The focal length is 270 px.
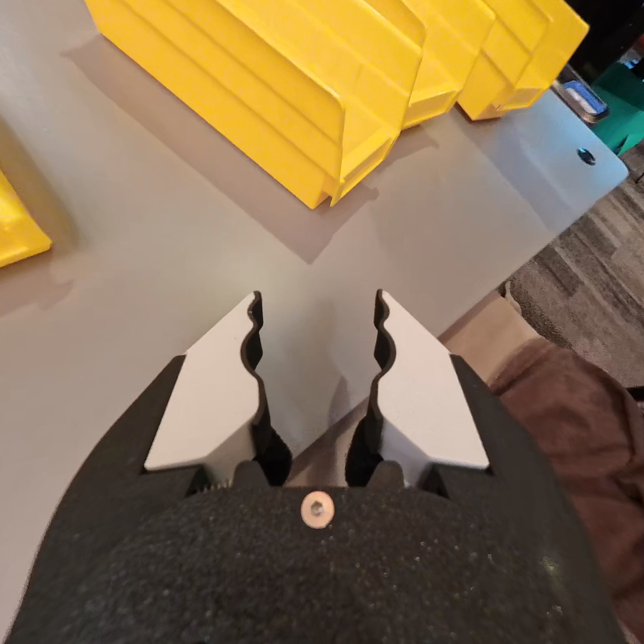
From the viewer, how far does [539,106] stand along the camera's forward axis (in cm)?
43.3

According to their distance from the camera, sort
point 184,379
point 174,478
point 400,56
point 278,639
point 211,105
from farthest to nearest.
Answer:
point 211,105
point 400,56
point 184,379
point 174,478
point 278,639

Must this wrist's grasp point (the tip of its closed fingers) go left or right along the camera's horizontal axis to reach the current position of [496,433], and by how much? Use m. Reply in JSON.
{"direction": "right", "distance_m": 0.043}

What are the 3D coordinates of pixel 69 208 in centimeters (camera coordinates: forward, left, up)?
(19.8, 18.5, 8.3)

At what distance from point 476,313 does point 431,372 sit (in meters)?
0.276

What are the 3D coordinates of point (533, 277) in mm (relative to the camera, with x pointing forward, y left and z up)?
(1232, -965, 201)

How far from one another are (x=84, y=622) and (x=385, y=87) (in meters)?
0.311

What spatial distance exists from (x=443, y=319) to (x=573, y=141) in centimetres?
43.2

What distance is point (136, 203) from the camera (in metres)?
0.212

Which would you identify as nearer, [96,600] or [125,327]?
[96,600]

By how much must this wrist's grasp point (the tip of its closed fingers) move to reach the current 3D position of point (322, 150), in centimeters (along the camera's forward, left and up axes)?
(3.9, 0.0, 10.7)

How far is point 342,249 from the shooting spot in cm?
24.9

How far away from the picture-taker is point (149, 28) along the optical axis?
20.7 cm

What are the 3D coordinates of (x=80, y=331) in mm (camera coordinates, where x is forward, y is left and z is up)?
(175, 156, -6)

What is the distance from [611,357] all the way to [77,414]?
176.1cm

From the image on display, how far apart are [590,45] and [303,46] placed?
70.08 inches

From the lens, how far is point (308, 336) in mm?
213

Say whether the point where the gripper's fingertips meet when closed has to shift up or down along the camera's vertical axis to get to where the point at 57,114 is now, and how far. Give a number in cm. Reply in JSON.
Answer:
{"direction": "up", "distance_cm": 15.4}

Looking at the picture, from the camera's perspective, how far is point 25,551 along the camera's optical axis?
0.137 metres

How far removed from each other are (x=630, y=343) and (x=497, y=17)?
64.35 inches

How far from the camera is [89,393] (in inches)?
6.52

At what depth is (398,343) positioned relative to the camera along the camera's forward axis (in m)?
0.098

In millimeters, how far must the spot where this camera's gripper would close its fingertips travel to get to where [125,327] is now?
137

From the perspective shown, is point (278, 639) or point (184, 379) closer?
point (278, 639)

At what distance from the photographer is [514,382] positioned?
286 mm

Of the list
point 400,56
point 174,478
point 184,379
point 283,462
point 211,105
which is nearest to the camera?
point 174,478
